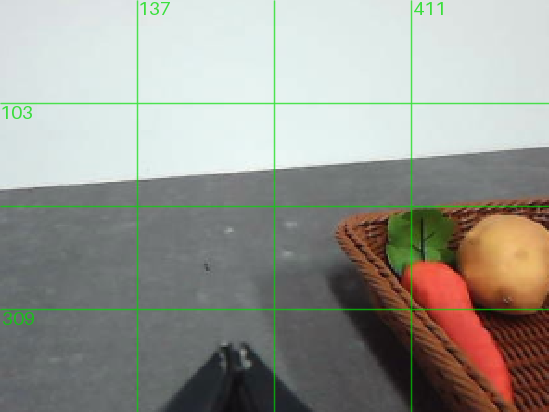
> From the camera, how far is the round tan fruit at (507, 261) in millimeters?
388mm
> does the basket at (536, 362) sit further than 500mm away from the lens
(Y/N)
N
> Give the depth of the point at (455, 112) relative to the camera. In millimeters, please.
815mm
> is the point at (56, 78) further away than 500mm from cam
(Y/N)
Y
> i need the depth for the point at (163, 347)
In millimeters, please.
400mm
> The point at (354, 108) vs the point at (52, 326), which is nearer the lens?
The point at (52, 326)
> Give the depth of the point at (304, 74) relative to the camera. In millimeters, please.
753mm
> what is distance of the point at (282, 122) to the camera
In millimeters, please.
768mm
